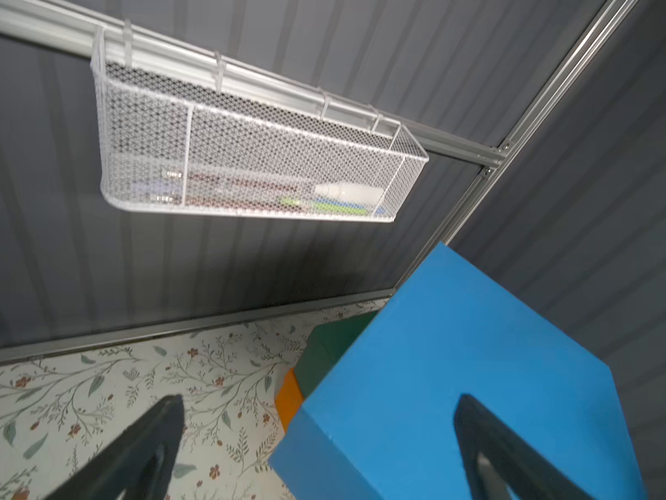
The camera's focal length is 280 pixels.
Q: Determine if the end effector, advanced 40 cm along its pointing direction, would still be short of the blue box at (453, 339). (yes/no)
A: No.
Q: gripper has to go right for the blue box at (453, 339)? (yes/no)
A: Yes.
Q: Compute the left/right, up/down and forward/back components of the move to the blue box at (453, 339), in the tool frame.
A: Right by 14.3 cm / down by 12.0 cm / forward by 15.7 cm.
